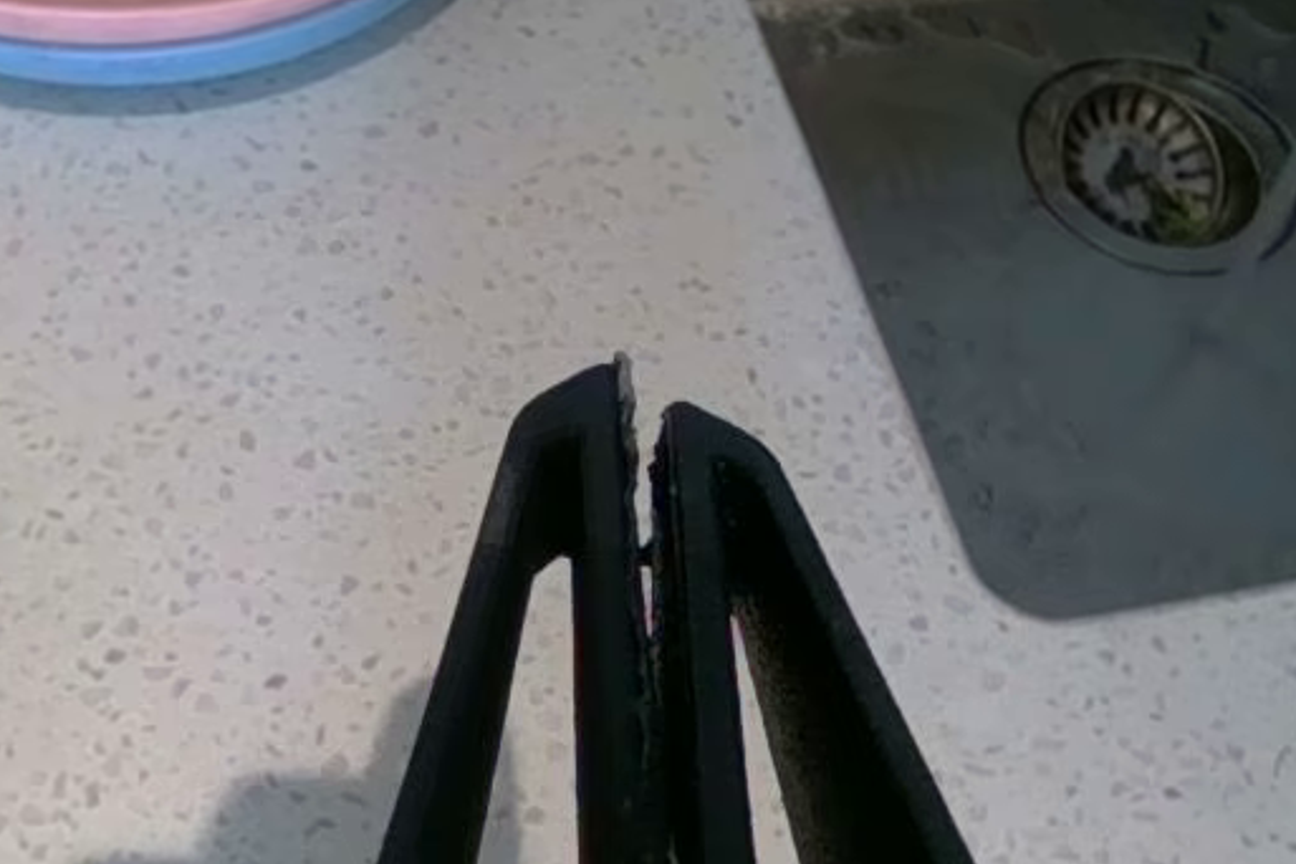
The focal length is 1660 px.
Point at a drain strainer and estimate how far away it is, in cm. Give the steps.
Position in the image: (1153, 145)
Endpoints: (1026, 110), (1258, 204)
Size in the image = √((1258 − 1026)² + (204 − 110)²) = 250 px
Physical size ≈ 9.6 cm
Depth = focal length × physical size ÷ size in the image = 1660 × 9.6 ÷ 250 = 63.7 cm
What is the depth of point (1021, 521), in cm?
56.4
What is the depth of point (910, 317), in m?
0.609
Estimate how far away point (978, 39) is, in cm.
68.7
